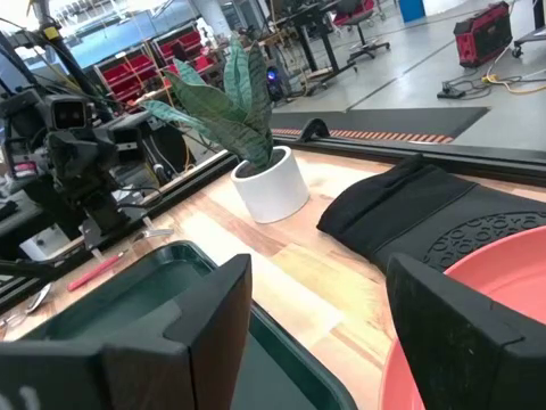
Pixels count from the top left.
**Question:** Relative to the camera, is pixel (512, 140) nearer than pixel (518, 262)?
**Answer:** no

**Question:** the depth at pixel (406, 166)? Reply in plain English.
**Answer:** 43 centimetres.

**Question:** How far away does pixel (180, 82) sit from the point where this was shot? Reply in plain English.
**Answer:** Estimated at 42 centimetres.

